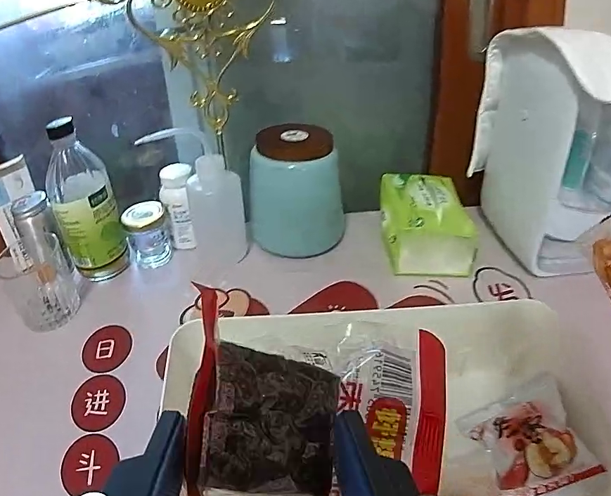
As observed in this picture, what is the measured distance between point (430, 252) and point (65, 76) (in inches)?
18.85

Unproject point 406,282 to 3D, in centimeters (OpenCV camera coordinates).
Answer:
(11.5, 3.7, 48.4)

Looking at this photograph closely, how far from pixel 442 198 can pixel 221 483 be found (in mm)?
454

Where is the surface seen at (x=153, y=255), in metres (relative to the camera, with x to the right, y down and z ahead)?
(-0.183, 0.006, 0.503)

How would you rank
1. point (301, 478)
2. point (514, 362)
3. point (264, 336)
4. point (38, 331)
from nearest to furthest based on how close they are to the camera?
point (301, 478), point (264, 336), point (514, 362), point (38, 331)

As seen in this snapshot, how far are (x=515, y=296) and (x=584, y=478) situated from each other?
264mm

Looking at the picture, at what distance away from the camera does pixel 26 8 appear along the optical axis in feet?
1.234

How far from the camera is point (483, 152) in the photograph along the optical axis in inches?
20.89

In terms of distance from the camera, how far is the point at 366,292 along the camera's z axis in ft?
1.541

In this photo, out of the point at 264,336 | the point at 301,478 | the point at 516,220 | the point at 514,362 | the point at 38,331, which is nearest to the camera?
the point at 301,478

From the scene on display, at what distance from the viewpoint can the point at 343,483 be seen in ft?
0.300

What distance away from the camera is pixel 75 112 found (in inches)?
18.43

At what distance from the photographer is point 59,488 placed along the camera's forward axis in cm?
27.2

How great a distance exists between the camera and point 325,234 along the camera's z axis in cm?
51.1

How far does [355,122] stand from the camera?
1.875 feet

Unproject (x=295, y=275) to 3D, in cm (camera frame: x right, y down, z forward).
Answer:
(-1.1, 3.1, 49.2)

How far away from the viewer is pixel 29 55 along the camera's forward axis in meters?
0.411

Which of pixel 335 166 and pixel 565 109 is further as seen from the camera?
pixel 335 166

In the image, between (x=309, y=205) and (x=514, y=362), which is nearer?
(x=514, y=362)

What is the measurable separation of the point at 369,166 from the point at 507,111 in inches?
8.55

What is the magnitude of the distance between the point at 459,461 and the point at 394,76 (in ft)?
1.520

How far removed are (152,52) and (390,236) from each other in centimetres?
35.2

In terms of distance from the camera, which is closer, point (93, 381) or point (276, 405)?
point (276, 405)
